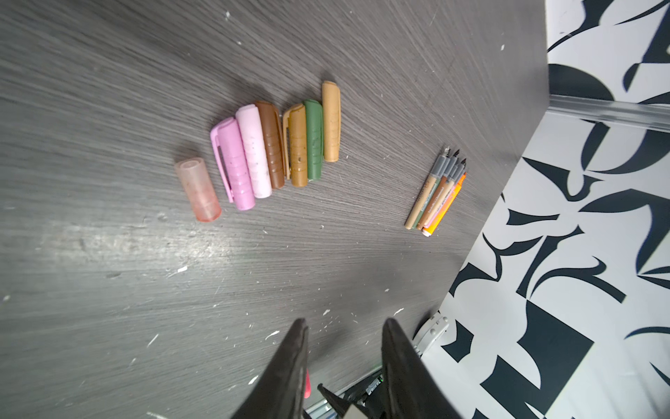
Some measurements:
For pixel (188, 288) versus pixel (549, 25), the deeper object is pixel (549, 25).
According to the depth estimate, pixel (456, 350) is 28.2 inches from the camera.
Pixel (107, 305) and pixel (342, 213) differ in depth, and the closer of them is pixel (107, 305).
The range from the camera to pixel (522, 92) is 17.9 inches.
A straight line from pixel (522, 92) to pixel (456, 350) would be 26.7 inches long.
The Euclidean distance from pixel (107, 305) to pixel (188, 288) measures 1.7 inches.
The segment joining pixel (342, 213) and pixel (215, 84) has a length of 6.2 inches.
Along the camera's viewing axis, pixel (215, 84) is 5.4 inches out.
